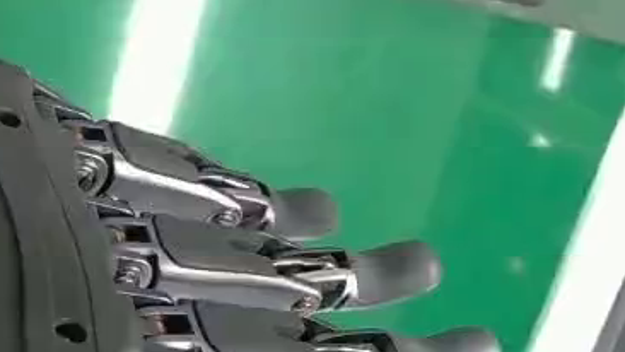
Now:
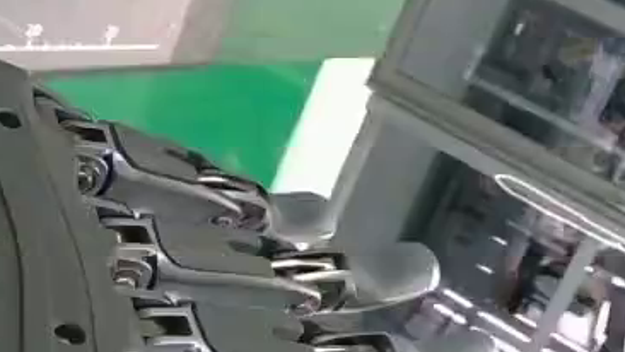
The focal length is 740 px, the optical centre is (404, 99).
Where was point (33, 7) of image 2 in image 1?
out of view
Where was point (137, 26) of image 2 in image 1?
out of view
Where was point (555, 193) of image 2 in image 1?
out of view
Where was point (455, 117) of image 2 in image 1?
out of view
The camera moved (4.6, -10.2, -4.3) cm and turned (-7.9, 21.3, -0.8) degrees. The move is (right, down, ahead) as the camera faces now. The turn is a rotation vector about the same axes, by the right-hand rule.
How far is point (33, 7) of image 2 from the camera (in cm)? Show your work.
In image 1: out of view, so can't triangulate
Depth: about 33.8 cm
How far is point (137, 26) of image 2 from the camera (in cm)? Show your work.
In image 1: out of view, so can't triangulate
Depth: about 41.4 cm
